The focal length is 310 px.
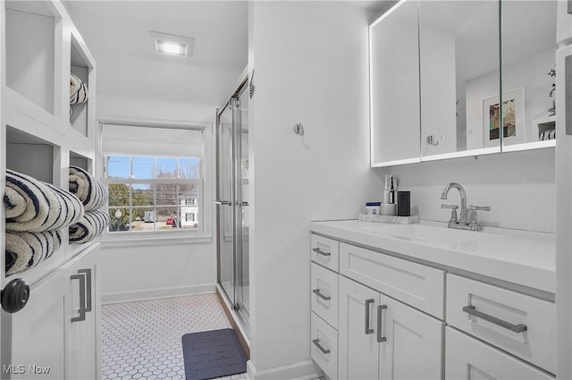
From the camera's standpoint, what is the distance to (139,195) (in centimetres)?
328

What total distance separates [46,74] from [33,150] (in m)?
0.26

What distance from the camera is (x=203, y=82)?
3.20m

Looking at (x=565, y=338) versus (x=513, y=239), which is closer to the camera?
(x=565, y=338)

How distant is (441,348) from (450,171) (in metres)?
0.98

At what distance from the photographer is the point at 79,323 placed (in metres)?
1.17

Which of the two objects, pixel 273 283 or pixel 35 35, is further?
pixel 273 283

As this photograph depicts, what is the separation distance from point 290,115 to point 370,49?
74cm

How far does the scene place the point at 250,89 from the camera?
1.77m

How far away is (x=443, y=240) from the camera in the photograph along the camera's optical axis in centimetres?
139

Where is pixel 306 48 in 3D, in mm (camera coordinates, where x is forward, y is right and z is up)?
(1809, 118, 830)

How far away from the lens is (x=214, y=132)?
11.0 ft

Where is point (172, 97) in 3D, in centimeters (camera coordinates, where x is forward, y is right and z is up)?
(317, -117, 95)

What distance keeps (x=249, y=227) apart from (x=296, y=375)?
2.89 ft

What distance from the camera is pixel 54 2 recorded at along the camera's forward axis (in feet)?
3.30

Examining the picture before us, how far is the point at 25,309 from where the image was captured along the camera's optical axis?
71 cm

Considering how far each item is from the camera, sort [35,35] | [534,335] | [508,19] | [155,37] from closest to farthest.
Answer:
[534,335]
[35,35]
[508,19]
[155,37]

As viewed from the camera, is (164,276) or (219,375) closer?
(219,375)

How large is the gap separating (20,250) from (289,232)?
1.24m

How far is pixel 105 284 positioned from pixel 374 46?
3.17 meters

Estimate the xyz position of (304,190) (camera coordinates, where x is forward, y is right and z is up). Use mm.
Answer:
(1805, 108, -5)

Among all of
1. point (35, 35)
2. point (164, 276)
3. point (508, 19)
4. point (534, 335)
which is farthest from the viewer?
point (164, 276)

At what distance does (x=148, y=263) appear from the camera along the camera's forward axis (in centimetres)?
316
